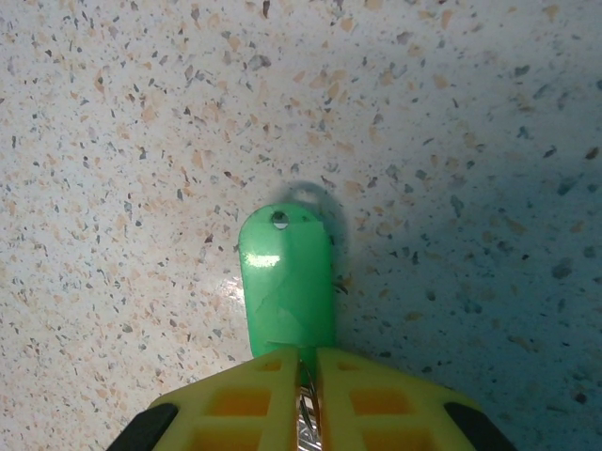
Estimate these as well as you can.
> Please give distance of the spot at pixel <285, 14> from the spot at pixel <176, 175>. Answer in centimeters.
5.0 centimeters
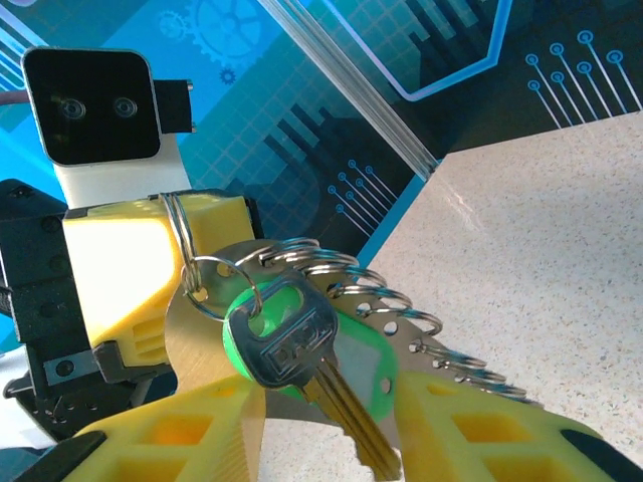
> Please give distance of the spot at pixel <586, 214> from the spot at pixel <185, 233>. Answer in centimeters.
50.9 centimeters
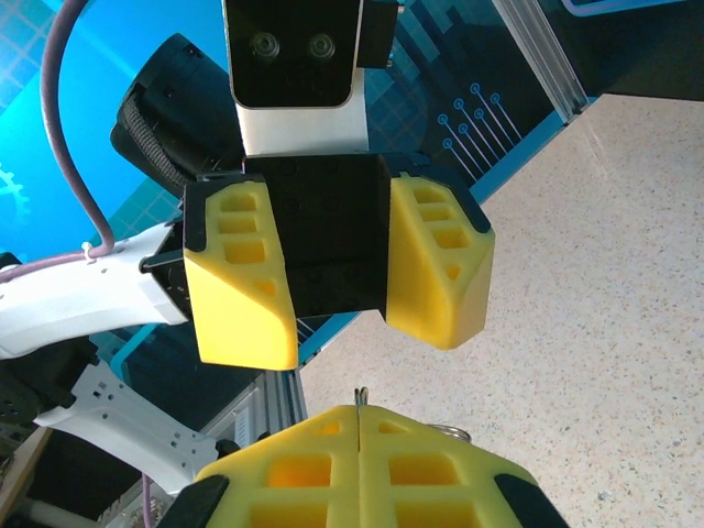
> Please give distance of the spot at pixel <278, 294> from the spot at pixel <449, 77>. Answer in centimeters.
71.6 centimeters
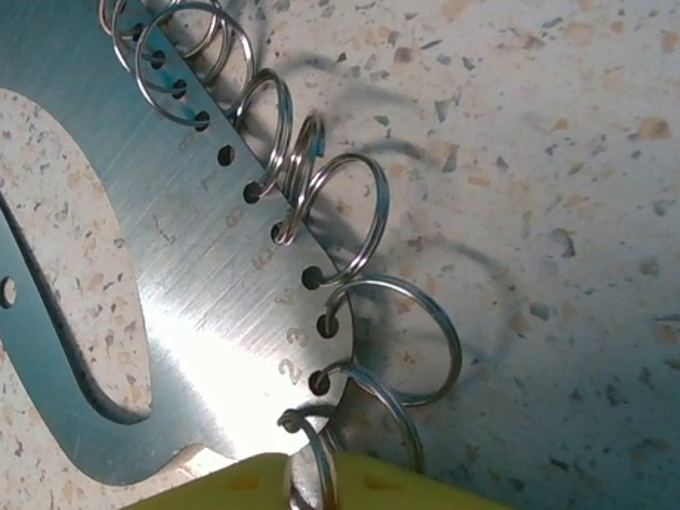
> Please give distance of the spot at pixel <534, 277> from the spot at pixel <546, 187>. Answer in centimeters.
1.4 centimeters
